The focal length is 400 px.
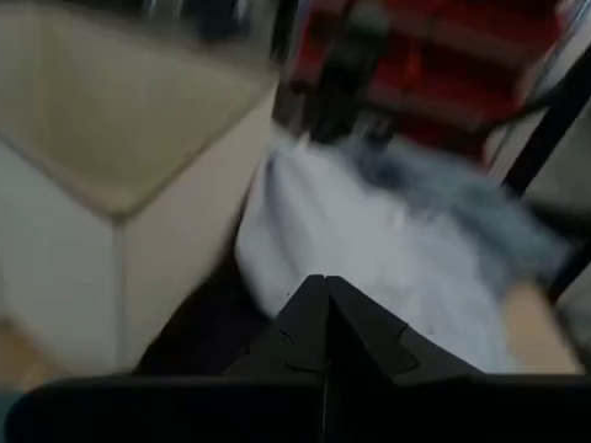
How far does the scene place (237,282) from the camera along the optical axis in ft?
1.30

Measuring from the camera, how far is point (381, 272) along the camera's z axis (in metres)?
0.38

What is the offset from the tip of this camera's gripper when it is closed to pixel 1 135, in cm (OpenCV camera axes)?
(-16.0, -6.4, 9.2)

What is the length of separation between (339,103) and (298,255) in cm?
26.8

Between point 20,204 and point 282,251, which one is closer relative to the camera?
point 20,204

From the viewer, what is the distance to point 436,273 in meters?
0.48

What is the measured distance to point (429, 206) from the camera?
593mm

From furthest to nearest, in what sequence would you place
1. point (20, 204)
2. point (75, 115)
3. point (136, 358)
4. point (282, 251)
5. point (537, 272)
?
point (537, 272) → point (75, 115) → point (282, 251) → point (136, 358) → point (20, 204)

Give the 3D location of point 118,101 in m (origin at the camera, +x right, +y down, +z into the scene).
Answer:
(-0.192, -0.130, 0.429)

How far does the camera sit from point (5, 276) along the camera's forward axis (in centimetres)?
28.0

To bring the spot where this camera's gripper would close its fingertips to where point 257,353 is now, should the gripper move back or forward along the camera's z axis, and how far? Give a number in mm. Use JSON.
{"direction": "back", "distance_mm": 45}

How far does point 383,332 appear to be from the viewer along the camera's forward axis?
0.07 metres

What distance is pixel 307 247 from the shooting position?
1.208 ft

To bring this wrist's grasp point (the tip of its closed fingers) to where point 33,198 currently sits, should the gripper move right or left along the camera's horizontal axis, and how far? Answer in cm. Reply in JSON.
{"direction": "left", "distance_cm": 14.8}

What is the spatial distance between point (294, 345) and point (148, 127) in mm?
415

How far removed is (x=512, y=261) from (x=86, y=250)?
569 millimetres

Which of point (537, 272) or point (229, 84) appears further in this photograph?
point (537, 272)

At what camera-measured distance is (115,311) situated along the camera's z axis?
0.697ft

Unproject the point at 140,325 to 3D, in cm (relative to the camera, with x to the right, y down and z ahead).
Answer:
(-9.7, 6.5, 24.7)

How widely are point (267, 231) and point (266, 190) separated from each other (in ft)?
0.18

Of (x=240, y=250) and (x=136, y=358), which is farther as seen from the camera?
(x=240, y=250)

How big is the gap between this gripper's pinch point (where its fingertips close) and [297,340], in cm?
4.2

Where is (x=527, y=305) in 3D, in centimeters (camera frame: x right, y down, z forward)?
(32.4, 11.8, 55.4)

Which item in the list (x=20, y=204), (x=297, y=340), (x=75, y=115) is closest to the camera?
(x=297, y=340)

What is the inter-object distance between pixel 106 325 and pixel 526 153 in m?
0.74

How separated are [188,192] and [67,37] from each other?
303 mm

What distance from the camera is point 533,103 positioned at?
0.68m
